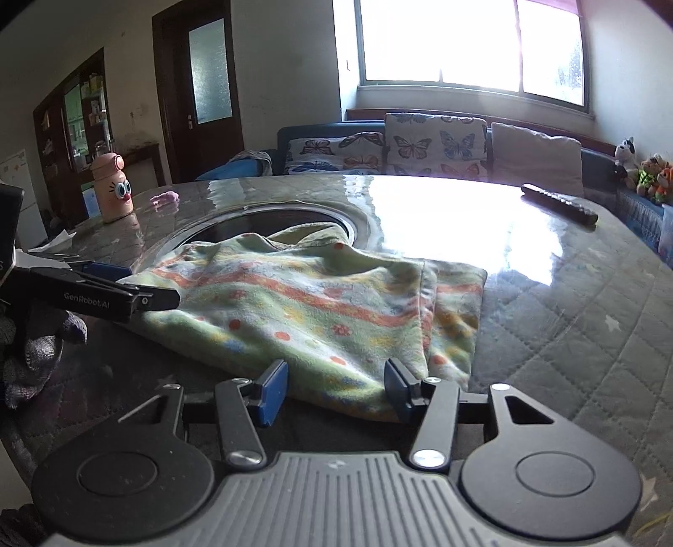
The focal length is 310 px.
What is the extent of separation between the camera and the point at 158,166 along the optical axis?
2.422m

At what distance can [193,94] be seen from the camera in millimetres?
2250

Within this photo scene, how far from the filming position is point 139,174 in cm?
246.8

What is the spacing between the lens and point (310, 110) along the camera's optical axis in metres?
1.896

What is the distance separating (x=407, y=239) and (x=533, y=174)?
1.632m

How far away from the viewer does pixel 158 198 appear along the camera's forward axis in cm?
59.9

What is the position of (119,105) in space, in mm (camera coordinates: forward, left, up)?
(2143, 2171, 1867)

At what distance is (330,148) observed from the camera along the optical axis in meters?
1.779

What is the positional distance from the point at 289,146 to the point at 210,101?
1.257 m

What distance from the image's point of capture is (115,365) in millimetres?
199

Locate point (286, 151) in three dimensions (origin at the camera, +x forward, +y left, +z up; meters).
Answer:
(1.908, 0.329, 0.929)

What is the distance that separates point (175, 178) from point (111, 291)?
2.927 metres

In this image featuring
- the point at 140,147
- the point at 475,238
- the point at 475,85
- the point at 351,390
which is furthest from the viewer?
the point at 140,147

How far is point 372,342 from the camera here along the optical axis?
0.194 m

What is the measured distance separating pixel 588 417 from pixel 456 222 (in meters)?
0.303

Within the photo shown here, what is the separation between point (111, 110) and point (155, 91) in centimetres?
73.0

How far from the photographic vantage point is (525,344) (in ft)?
0.631

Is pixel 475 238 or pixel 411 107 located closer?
pixel 475 238

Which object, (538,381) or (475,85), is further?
(475,85)

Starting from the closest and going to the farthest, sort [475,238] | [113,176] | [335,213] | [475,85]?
[475,238]
[335,213]
[113,176]
[475,85]

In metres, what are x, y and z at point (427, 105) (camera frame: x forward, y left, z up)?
(2.141, -0.744, 1.510)

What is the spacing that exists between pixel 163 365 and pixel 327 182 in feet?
1.601

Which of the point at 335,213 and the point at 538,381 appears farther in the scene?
the point at 335,213
